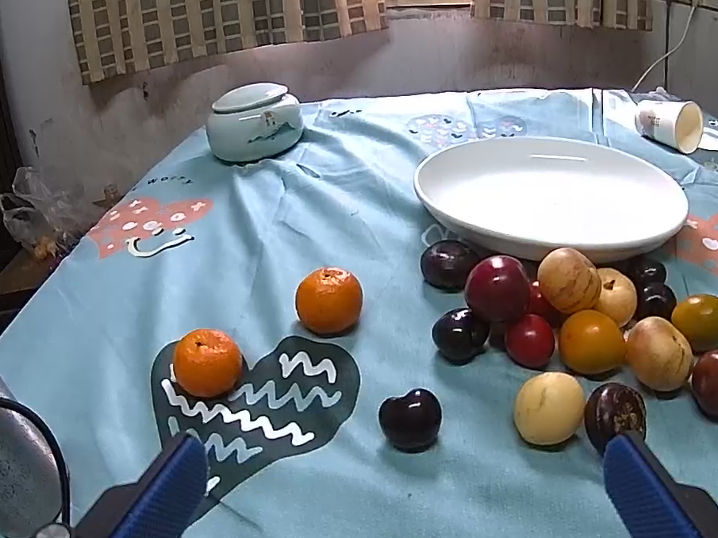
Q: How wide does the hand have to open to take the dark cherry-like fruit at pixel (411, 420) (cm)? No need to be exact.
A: 3 centimeters.
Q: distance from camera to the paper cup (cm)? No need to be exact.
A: 53 centimeters.
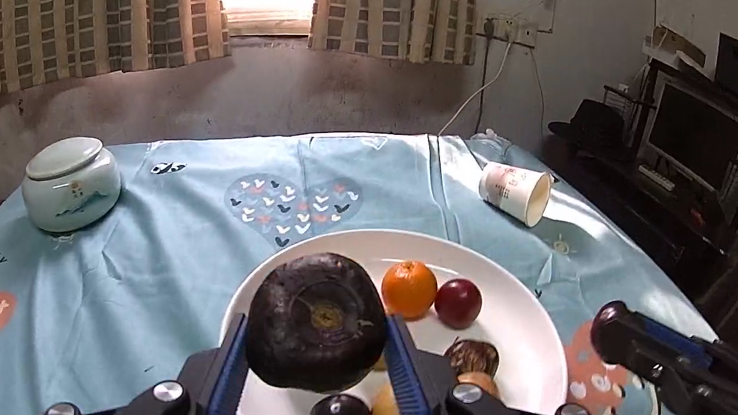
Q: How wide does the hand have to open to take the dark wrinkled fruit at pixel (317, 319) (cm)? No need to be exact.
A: 4 centimeters.
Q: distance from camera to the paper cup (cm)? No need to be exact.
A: 40 centimeters.
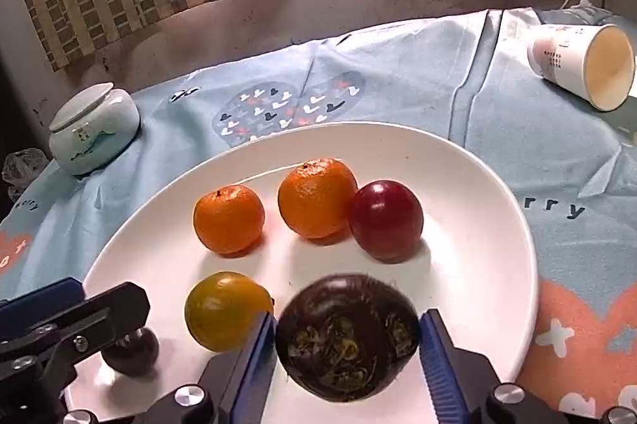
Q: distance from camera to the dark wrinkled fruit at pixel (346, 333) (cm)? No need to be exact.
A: 11 centimeters.
